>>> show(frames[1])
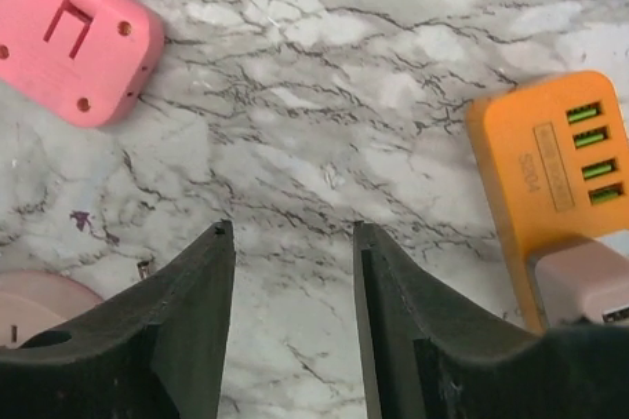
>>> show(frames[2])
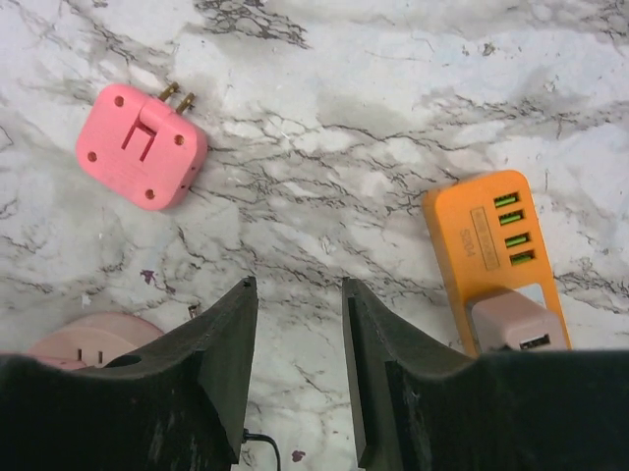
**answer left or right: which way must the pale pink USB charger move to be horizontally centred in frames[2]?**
Right.

